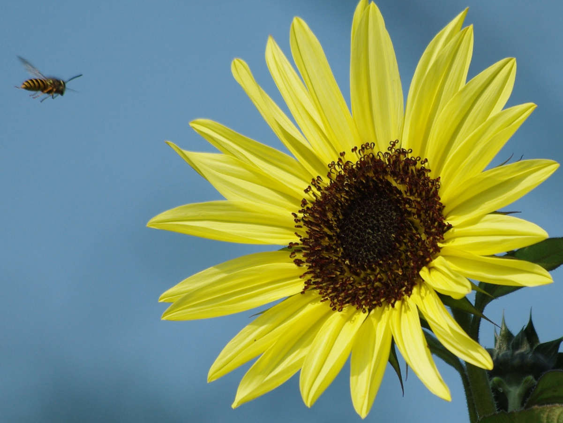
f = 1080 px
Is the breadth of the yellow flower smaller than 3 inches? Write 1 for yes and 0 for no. 0
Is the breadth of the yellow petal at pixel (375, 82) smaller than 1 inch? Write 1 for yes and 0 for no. 1
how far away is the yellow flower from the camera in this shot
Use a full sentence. The z-distance from the camera to the yellow flower is 12.3 inches.
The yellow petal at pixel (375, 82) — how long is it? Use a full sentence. Along its longest axis, the yellow petal at pixel (375, 82) measures 1.6 inches.
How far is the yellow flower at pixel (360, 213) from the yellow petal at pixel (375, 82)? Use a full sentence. A string stretched from the yellow flower at pixel (360, 213) to the yellow petal at pixel (375, 82) would measure 1.6 inches.
